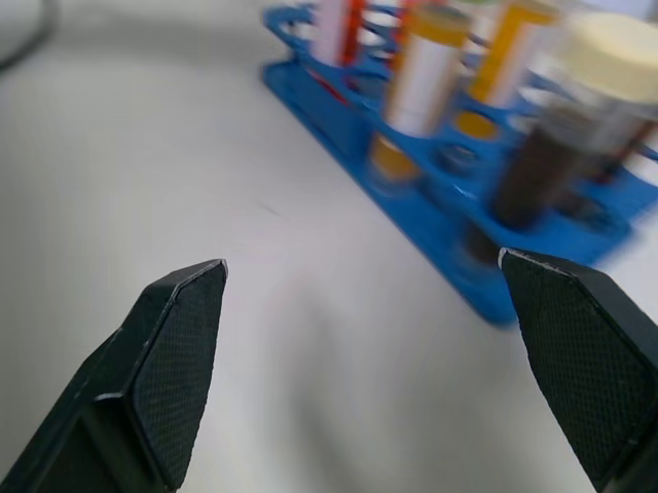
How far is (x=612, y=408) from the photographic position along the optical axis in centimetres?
6.3

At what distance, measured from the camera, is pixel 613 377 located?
2.48 inches

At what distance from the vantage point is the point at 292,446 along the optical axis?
142 millimetres

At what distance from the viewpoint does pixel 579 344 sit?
0.071 m

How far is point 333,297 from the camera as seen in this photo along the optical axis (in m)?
0.185

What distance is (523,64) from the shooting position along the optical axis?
0.710ft

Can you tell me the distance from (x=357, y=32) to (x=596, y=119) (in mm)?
144

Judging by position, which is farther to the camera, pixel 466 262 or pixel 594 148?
pixel 466 262

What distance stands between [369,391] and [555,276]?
0.323 feet

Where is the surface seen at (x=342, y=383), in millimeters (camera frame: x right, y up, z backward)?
(8, -54, -159)

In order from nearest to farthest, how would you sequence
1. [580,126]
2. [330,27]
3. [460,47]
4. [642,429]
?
[642,429] → [580,126] → [460,47] → [330,27]

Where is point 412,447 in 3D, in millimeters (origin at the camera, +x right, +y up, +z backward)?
(32, -73, -146)

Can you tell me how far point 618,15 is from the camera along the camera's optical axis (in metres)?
0.122

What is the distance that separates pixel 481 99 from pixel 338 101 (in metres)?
0.080

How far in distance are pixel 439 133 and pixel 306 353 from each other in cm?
12.7

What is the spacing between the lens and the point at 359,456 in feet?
0.467

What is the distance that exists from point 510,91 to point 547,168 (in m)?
0.099

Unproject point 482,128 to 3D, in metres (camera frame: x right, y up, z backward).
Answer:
(0.085, 0.062, -0.216)

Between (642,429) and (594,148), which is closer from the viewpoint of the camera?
(642,429)

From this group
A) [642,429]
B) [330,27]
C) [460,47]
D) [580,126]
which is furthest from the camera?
[330,27]

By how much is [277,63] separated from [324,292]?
193 mm

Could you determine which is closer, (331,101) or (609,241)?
(609,241)

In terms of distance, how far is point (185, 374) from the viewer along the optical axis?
7.3 cm
